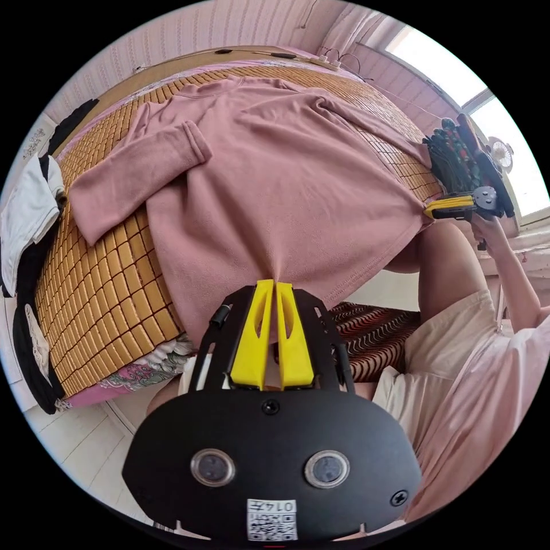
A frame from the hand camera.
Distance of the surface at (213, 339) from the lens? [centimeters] That's 7.5 centimeters.
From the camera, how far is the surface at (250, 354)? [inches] The depth is 2.8 inches.
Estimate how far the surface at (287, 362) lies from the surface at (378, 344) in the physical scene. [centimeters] Estimated: 29.6 centimeters.
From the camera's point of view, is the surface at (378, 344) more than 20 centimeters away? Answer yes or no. Yes
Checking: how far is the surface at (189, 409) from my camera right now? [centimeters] It's 4.2 centimeters away.
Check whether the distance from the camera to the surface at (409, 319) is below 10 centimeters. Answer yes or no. No
